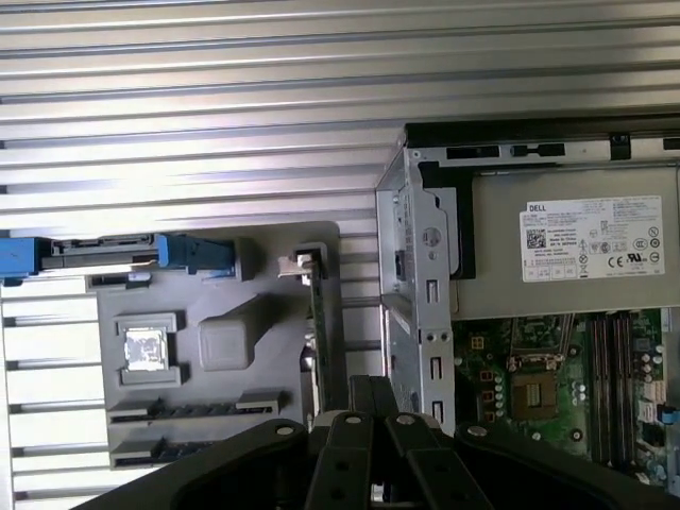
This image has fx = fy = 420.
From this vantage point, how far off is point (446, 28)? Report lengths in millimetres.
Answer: I'd estimate 371 mm.
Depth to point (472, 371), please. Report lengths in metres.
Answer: 0.363 m or so.
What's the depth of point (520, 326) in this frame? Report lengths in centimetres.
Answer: Roughly 36.4 cm from the viewpoint.
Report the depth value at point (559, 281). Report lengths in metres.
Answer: Its depth is about 0.223 m.
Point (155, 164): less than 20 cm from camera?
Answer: no
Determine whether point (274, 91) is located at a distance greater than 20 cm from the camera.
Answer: yes
